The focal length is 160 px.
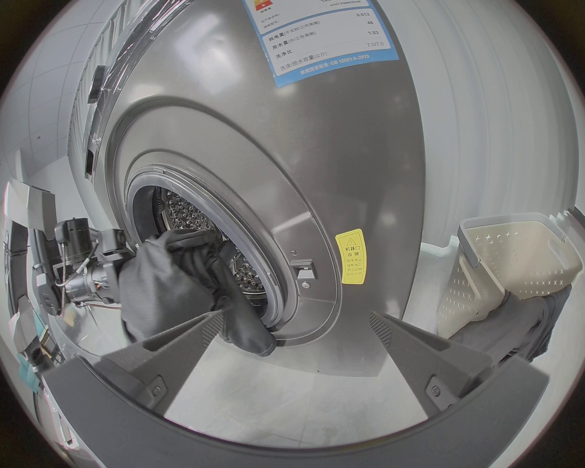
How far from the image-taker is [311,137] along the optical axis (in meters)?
0.079

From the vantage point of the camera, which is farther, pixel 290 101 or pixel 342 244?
pixel 342 244

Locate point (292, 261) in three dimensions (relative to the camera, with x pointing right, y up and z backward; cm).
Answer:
(0.0, -2.6, -14.4)

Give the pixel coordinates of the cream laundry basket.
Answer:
(523, 246)

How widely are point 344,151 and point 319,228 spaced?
0.179ft

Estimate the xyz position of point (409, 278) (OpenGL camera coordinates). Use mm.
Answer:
(98, -37, -111)

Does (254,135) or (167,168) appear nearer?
(254,135)

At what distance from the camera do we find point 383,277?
0.118 m

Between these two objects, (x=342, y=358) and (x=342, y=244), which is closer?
(x=342, y=244)

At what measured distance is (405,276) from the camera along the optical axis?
0.111 meters

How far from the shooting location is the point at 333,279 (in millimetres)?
136

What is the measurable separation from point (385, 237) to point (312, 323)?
0.161 meters

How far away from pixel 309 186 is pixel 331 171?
0.055 feet

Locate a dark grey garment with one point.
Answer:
(161, 287)

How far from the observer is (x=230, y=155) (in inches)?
3.98

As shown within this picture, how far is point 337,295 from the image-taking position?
147 mm

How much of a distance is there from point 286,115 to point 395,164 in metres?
0.066

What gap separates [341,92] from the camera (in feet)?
0.201

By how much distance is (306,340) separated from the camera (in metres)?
0.234
